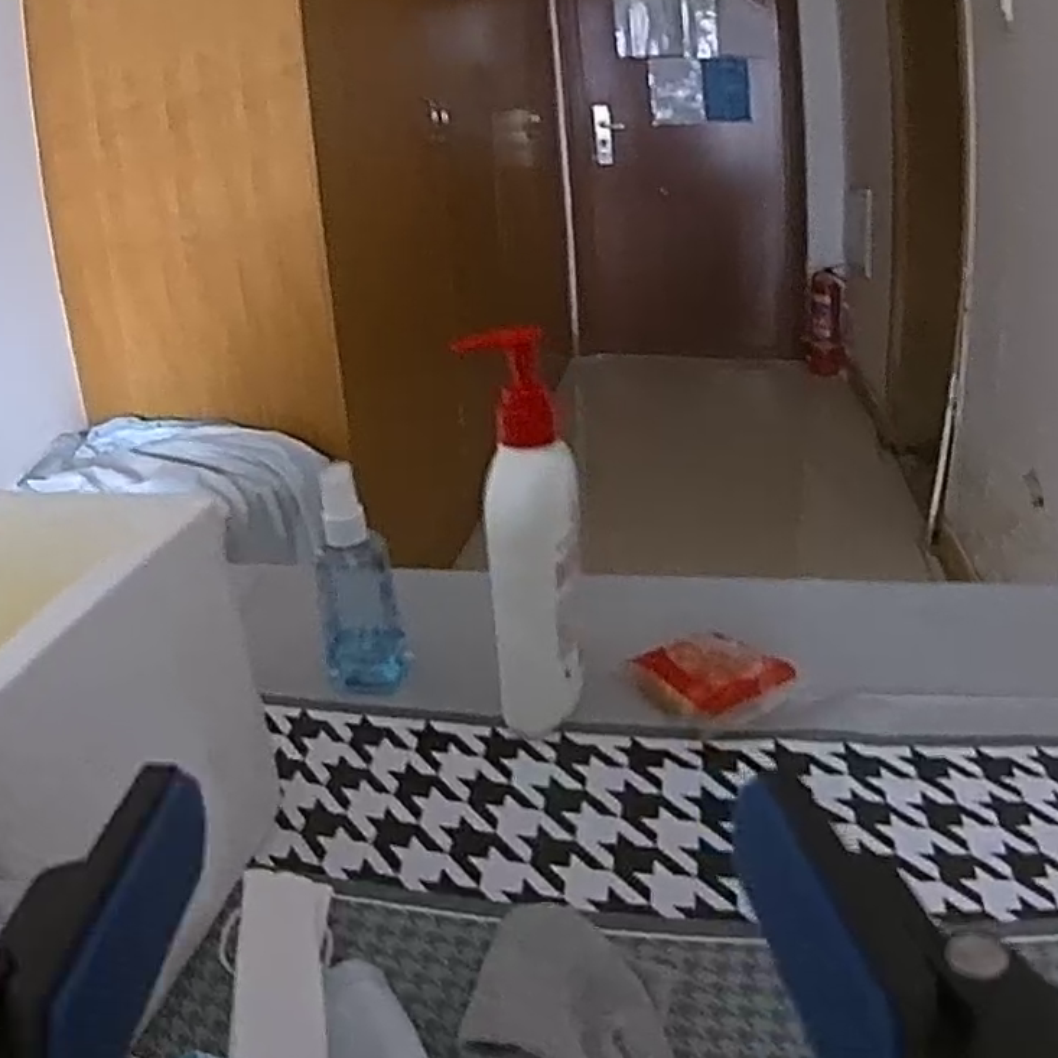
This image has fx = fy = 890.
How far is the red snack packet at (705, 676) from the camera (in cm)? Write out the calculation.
Physical size ≈ 7.3 cm
Edges: (645, 691), (779, 658)
Size in the image = √((779 - 645)² + (691 - 658)²) = 138 px
Depth = focal length × physical size / size in the image = 890 × 7.3 / 138 = 47.1 cm
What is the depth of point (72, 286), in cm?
156.8
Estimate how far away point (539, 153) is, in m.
3.129
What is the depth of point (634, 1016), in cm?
26.3
